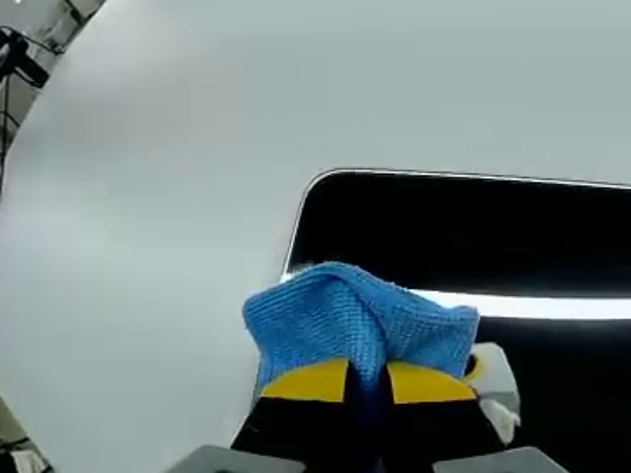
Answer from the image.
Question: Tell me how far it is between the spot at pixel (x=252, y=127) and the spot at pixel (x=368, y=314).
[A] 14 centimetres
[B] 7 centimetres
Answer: A

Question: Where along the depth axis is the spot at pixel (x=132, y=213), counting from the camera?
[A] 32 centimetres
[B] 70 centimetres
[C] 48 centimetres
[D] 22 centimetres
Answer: D

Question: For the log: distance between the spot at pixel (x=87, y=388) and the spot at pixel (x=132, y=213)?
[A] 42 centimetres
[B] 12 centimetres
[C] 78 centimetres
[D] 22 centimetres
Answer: B

